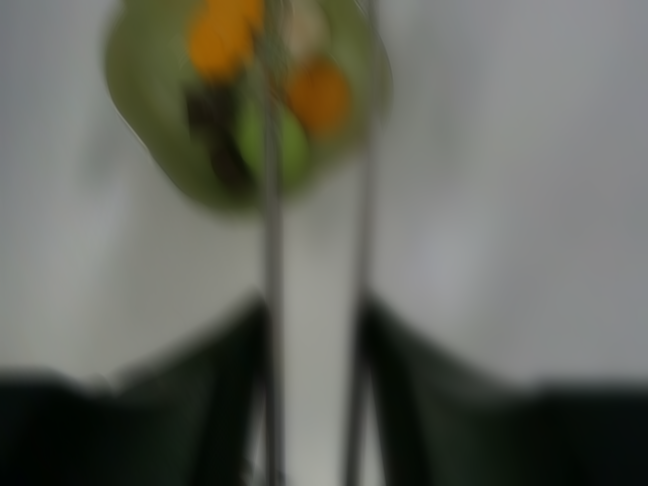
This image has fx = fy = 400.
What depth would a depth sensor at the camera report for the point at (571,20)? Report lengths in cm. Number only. 23.8
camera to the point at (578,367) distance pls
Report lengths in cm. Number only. 28.3
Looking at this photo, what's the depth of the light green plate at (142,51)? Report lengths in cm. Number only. 23.8
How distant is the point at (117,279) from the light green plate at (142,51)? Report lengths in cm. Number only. 15.4
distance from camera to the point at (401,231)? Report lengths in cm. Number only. 26.8
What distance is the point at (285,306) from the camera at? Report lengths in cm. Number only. 28.3
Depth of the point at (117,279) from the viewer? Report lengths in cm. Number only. 28.3
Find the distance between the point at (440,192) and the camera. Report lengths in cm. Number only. 26.2
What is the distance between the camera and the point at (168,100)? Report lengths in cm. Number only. 24.9
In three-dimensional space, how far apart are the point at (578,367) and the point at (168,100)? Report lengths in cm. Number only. 33.5
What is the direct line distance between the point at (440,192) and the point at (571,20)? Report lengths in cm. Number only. 12.7
